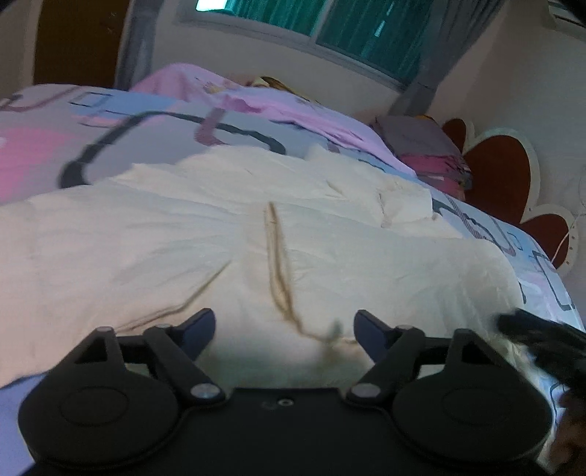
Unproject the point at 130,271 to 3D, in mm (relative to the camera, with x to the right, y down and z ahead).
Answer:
(-117, 15, 181)

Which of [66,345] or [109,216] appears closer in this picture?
[66,345]

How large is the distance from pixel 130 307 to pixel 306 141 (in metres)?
0.452

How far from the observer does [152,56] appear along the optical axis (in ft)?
4.425

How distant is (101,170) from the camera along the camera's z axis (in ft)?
0.844

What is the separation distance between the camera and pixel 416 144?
1.397 meters

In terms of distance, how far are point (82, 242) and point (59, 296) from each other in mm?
53

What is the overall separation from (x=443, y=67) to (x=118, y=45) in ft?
7.544

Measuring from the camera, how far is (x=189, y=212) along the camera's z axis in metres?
0.239

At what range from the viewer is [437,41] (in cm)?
126.9

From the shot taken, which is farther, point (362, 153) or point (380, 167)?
point (362, 153)

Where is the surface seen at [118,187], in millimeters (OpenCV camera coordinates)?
(-170, -65, 236)

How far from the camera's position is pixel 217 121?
1.449ft

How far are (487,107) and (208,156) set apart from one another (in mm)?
2114

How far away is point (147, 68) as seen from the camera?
1373mm

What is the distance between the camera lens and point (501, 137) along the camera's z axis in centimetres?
122.1

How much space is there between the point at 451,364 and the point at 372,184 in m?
0.374

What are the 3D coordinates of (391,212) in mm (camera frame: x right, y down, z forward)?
(154, -56, 379)

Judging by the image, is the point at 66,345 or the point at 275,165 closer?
the point at 66,345

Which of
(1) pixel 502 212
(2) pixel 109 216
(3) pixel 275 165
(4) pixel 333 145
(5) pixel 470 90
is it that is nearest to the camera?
(2) pixel 109 216

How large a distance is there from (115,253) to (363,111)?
2022 millimetres

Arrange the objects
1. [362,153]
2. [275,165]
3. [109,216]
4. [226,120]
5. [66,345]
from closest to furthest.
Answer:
[66,345] → [109,216] → [275,165] → [226,120] → [362,153]

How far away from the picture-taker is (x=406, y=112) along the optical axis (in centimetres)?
169.6
